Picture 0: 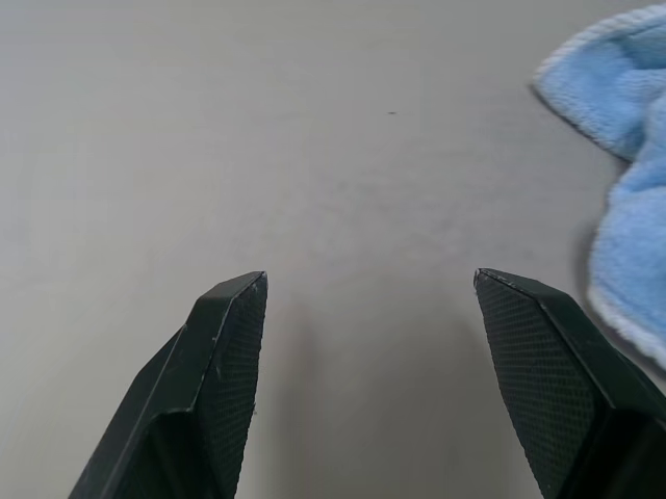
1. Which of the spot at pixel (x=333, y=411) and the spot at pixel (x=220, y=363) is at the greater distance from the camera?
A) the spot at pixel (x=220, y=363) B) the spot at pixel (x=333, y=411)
B)
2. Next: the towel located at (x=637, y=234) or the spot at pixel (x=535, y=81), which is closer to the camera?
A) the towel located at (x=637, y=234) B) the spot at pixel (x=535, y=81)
A)
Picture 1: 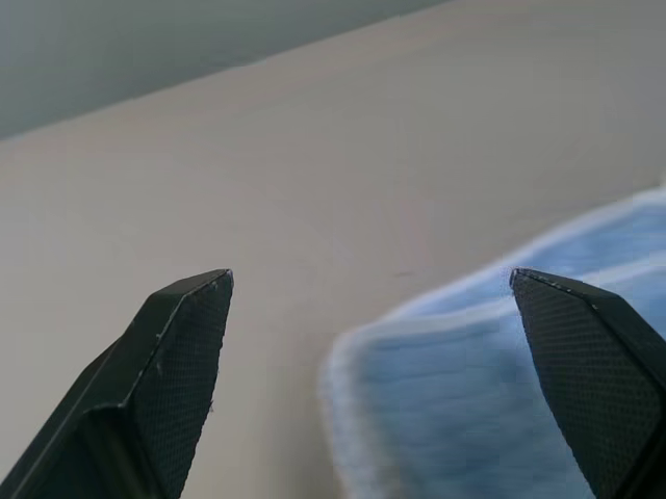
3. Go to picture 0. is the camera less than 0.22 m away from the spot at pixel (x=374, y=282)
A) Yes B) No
A)
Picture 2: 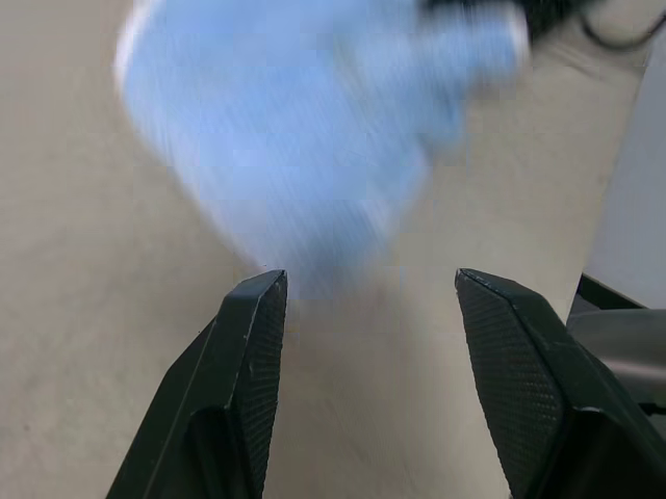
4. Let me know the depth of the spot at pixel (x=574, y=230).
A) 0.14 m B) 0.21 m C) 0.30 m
B)
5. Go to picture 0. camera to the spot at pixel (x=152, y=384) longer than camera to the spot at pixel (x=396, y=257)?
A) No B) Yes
A)
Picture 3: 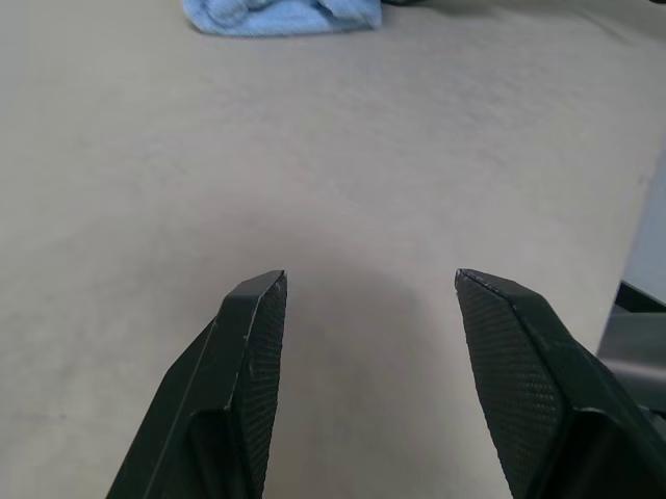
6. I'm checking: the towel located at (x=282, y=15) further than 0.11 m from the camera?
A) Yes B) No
A)
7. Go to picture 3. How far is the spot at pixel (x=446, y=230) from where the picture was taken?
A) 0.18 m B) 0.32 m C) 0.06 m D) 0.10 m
A)
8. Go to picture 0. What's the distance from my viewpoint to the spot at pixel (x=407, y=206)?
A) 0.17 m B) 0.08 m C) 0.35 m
A)
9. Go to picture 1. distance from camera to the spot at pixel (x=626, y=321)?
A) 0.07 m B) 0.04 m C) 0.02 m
A)
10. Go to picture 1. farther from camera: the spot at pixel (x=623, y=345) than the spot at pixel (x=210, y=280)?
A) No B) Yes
A)
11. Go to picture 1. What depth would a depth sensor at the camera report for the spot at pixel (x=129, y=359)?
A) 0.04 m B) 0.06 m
B)
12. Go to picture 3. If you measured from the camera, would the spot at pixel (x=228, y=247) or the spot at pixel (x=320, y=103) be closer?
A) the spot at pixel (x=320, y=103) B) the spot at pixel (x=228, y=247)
B)
